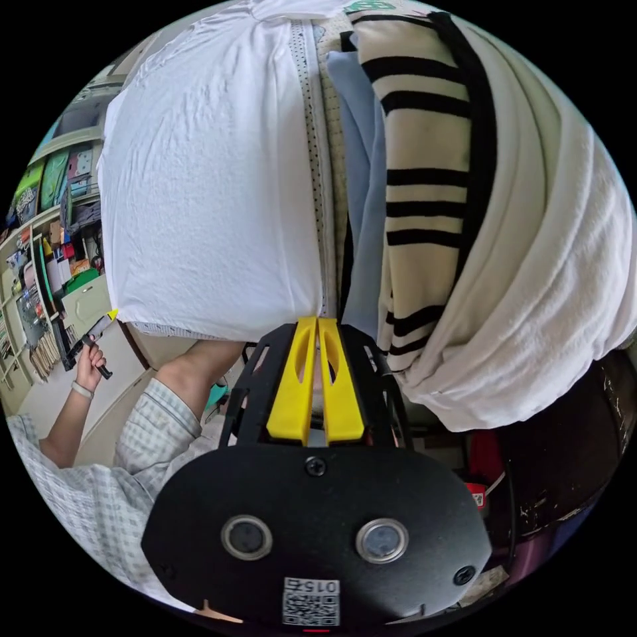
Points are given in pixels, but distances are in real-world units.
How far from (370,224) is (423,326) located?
0.328ft

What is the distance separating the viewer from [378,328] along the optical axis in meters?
0.186

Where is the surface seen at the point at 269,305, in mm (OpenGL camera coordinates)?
(-66, 23, -233)

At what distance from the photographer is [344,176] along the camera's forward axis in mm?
160

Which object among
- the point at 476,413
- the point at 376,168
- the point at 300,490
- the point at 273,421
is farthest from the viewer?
the point at 476,413

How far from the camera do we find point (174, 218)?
192 mm

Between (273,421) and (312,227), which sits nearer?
(273,421)

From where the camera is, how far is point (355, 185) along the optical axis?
0.143m

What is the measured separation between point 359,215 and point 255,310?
17.2 cm

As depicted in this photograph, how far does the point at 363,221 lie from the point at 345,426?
153mm

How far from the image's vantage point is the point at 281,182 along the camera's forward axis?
0.507 ft

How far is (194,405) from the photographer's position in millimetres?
372

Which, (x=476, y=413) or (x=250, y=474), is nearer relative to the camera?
(x=250, y=474)

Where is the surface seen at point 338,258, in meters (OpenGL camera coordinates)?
(0.021, 0.076, -0.210)

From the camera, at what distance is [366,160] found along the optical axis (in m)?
0.126

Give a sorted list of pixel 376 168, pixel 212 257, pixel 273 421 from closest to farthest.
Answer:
pixel 273 421 < pixel 376 168 < pixel 212 257

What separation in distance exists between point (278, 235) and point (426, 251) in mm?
147

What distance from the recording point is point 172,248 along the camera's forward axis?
8.46 inches

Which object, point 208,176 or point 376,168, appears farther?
point 208,176

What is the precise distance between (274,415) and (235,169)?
0.764ft

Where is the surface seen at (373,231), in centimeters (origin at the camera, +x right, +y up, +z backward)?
(4.6, 7.8, -14.4)

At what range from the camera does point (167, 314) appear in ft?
0.916

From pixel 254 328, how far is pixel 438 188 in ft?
0.862
